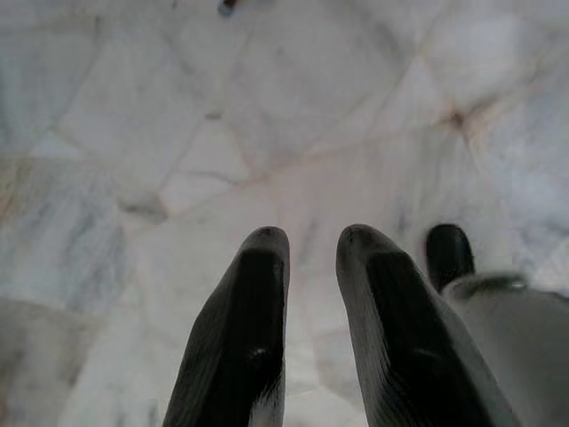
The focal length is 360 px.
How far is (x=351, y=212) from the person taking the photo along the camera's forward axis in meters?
0.675

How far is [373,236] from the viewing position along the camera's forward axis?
0.287ft

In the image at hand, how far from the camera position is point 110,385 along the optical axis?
0.804 meters

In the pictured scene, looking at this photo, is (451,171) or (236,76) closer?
(451,171)

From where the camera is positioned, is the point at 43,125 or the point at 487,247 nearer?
the point at 487,247

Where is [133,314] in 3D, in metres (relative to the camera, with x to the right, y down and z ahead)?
(-0.338, 0.227, 0.790)

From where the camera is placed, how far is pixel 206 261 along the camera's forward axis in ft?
2.444

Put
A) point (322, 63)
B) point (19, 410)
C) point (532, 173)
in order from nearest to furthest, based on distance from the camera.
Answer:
point (532, 173) → point (322, 63) → point (19, 410)

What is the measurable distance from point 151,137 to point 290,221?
0.387 metres

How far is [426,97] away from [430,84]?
0.027 m

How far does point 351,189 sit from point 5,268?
853mm

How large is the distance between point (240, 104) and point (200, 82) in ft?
0.398

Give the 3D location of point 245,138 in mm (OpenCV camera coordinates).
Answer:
(-85, -152, 744)

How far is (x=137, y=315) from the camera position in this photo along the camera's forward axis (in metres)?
0.787

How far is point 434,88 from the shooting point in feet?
2.178

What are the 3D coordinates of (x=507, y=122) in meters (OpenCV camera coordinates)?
(0.391, -0.159, 0.631)

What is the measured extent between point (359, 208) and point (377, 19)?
37.6 centimetres

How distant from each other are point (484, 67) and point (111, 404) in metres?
1.039

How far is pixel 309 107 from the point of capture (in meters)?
0.714

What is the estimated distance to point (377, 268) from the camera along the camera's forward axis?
71 mm

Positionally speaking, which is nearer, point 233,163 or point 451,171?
point 451,171

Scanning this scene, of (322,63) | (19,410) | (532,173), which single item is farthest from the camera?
(19,410)

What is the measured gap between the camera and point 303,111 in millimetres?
717
